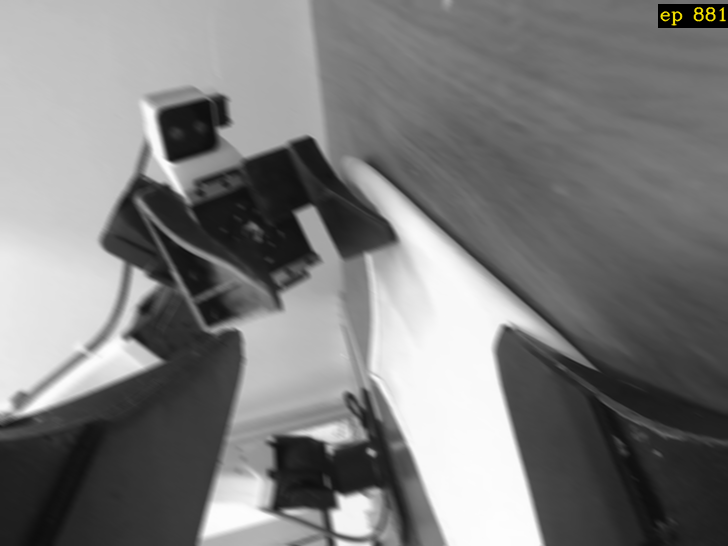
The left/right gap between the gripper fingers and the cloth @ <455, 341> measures 4 centimetres right.
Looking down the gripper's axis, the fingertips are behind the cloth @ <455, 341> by 3 centimetres.
